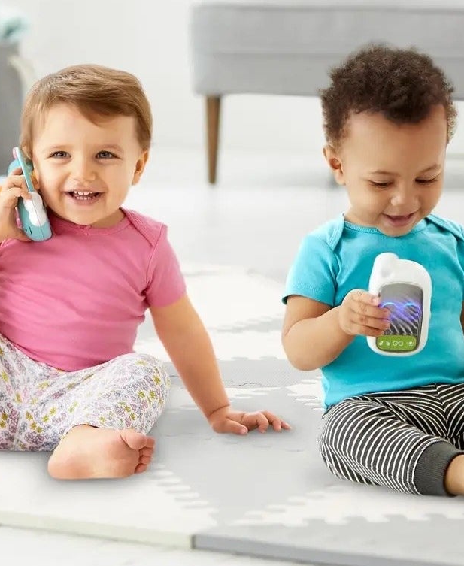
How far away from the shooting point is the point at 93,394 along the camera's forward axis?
1.77 m

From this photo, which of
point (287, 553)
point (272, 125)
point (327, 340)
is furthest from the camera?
point (272, 125)

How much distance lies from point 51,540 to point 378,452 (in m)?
0.30

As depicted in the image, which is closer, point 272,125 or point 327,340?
point 327,340

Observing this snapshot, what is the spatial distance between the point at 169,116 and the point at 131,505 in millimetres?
5112

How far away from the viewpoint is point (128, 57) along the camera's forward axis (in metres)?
6.66

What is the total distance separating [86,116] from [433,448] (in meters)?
0.50

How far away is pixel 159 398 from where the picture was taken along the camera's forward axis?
1841mm

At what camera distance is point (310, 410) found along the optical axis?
2.02 meters

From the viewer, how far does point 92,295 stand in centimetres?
190

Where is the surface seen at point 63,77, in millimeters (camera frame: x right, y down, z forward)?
(-168, -206, 1880)

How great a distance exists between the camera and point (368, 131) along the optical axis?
5.53 ft

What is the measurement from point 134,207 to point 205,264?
1.16 meters

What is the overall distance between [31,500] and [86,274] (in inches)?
14.9

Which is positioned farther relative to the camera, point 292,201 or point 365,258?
point 292,201

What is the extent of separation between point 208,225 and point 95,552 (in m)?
2.55

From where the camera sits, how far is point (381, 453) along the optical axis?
1.60 meters

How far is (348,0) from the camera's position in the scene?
14.8 ft

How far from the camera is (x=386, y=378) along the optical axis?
1.78 meters

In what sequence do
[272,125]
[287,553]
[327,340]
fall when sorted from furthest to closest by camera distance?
[272,125]
[327,340]
[287,553]

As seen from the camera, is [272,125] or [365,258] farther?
[272,125]

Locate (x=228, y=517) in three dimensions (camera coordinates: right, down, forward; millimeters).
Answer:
(-3, 188, 1508)

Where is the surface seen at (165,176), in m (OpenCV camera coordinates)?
(-0.19, -0.30, 5.37)
